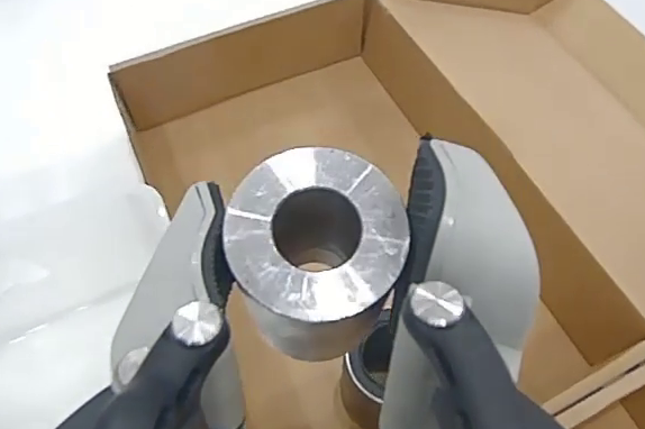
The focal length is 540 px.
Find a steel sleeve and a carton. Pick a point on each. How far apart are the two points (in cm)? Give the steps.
Steel sleeve: pixel (308, 294), depth ≈ 10.8 cm
Carton: pixel (264, 126), depth ≈ 42.7 cm
Gap in the image plane ≈ 8.3 cm
Depth gap = 42.7 − 10.8 = 31.9 cm
Distance = √(gap in the image plane² + depth gap²) = √(8.3² + 31.9²) = 33.0 cm
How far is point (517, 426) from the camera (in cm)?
7.1
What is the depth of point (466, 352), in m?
0.08
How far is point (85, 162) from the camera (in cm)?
41.2
